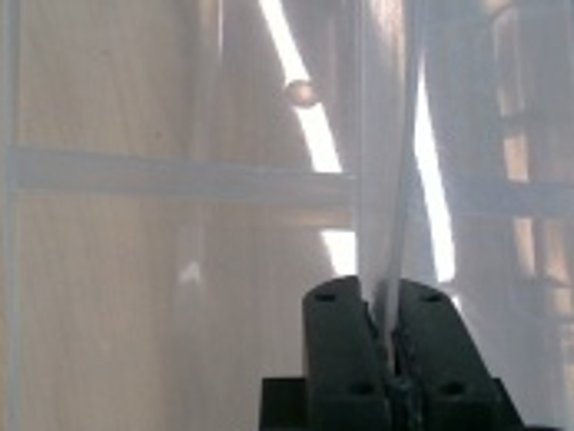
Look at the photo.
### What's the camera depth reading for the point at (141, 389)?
Depth: 279 mm.

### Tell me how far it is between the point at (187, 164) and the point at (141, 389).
approx 95 mm

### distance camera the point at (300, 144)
I'd say 327 mm.

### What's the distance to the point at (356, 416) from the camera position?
The point at (356, 416) sits about 76 mm away.

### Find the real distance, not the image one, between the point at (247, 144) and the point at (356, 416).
Roughly 248 mm.

